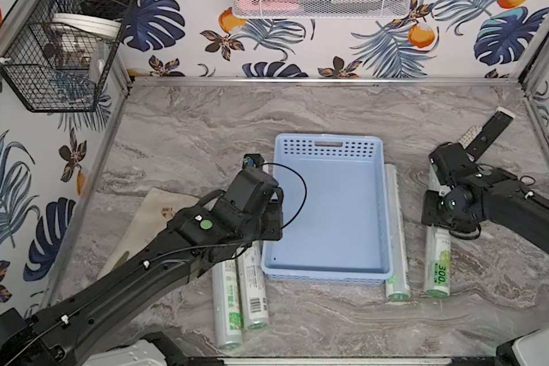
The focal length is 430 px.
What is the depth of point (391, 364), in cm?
79.4
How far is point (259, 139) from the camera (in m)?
1.111
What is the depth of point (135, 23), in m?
1.130
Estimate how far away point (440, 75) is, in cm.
128.4
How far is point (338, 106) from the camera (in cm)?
118.3
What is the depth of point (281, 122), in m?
1.149
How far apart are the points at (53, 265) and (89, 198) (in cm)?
16.7
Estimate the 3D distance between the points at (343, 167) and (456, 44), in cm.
48.0
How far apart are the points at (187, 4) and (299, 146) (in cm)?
46.6
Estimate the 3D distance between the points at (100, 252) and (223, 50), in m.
0.606
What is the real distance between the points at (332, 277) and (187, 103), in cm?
62.8
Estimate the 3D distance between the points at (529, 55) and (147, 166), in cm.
109.2
